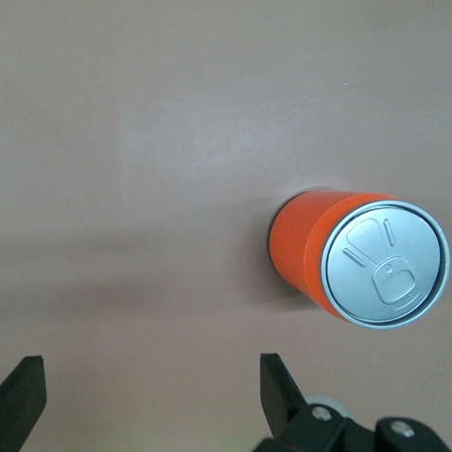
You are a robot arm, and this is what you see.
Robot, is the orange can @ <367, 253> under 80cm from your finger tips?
yep
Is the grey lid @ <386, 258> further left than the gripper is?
nope
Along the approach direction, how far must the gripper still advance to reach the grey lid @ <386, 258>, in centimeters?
29.6cm
